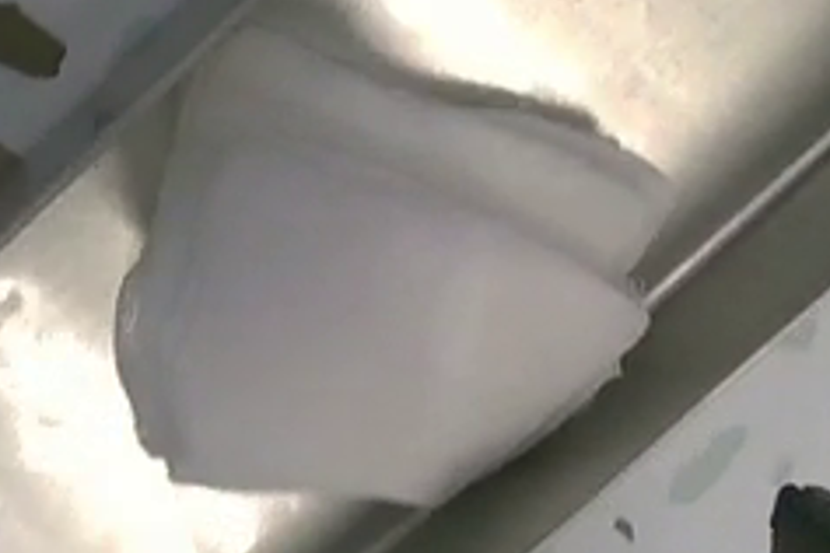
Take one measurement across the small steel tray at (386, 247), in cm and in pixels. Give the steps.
Actual span ≈ 9.4 cm
Endpoints: (176, 21), (605, 483)
Span in the image = √((605 − 176)² + (483 − 21)²) = 630 px
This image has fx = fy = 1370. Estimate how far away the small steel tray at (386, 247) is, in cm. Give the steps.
Distance from the camera = focal length × actual span ÷ span in the image = 1370 × 9.4 ÷ 630 = 20.4 cm
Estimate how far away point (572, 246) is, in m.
0.20
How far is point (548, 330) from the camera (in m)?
0.20
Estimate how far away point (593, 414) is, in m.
0.22
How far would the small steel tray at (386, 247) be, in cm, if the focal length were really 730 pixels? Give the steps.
Distance from the camera = focal length × actual span ÷ span in the image = 730 × 9.4 ÷ 630 = 10.9 cm
